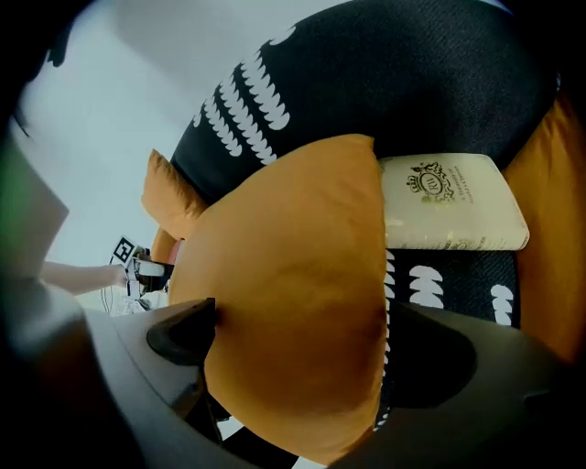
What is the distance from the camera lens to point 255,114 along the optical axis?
200mm

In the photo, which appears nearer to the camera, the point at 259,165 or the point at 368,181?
the point at 368,181

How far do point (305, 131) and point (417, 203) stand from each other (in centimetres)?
20.4

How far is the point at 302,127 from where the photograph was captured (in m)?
0.200

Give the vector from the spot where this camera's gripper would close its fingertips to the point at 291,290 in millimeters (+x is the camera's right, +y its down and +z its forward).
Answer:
(5, -12, -10)

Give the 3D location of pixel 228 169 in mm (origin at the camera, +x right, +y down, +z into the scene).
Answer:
(-181, -178, 338)

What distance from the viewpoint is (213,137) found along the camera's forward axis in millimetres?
266

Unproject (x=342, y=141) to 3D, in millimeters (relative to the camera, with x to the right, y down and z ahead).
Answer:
(60, -115, 149)

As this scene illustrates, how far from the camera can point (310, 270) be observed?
3.77 inches

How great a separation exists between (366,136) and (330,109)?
6.7 centimetres

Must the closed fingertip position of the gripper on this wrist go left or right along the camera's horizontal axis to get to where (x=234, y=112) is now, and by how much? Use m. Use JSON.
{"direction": "left", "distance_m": 0.109}

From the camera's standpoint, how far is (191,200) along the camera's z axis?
44.2cm

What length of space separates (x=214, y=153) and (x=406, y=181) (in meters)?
0.423

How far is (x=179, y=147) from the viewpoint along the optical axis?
33.8cm

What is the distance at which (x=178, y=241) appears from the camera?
640 mm

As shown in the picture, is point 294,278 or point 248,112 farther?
point 248,112

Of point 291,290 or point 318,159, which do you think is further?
point 318,159

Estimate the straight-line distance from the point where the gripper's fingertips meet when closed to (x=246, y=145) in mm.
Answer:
305

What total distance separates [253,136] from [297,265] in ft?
0.902

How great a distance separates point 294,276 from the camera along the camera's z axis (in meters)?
0.098

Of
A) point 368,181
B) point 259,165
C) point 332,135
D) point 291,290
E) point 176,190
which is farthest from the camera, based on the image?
point 176,190

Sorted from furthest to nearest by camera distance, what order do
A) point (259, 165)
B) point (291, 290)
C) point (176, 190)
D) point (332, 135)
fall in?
1. point (176, 190)
2. point (259, 165)
3. point (332, 135)
4. point (291, 290)

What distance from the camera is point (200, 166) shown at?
0.361 metres

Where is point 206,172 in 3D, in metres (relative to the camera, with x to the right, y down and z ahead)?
(-0.280, -0.195, 0.376)

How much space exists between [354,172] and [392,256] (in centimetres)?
12.1

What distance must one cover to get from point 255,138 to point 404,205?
28.9cm
